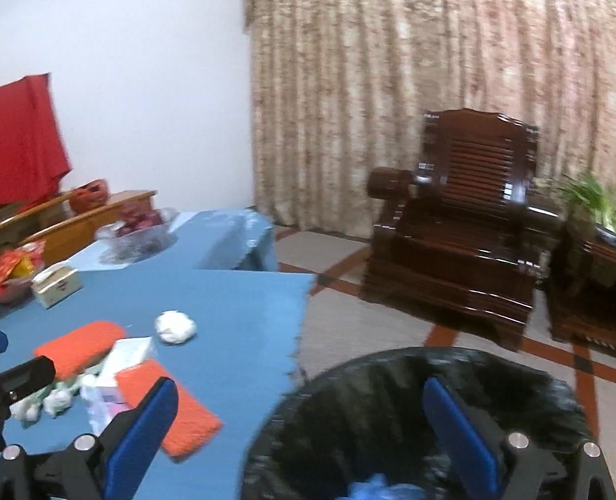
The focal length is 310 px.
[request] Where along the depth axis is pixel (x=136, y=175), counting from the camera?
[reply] 181.8 cm.
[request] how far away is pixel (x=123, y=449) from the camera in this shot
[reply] 5.7 cm.
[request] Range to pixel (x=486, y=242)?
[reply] 122.2 cm.
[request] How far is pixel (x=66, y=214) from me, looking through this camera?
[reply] 141.2 cm.
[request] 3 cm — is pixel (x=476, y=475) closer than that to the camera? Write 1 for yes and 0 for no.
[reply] 0
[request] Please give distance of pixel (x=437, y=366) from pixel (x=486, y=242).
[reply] 113.4 cm.
